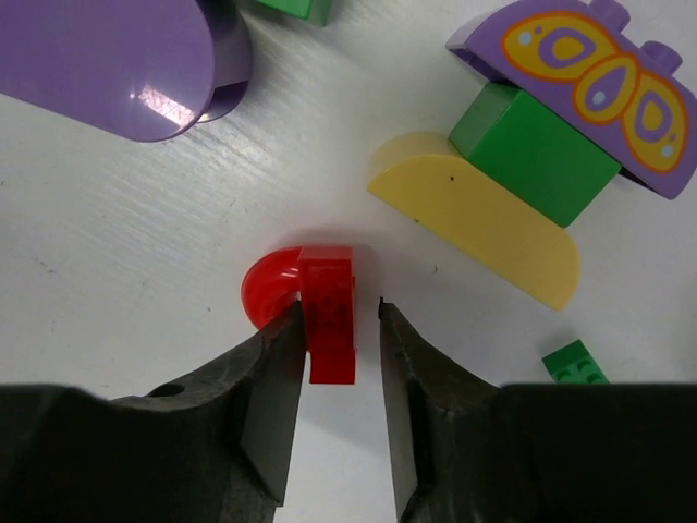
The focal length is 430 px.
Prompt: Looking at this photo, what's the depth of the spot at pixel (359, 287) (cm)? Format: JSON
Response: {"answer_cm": 15.2}

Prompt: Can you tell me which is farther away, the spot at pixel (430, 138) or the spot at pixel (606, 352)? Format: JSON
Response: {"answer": "spot at pixel (606, 352)"}

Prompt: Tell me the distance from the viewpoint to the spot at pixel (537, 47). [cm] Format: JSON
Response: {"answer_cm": 8.9}

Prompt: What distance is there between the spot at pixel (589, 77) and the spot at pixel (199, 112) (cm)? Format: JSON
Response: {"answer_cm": 8.7}

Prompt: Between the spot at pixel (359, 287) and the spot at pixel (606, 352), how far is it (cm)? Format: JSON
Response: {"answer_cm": 9.6}

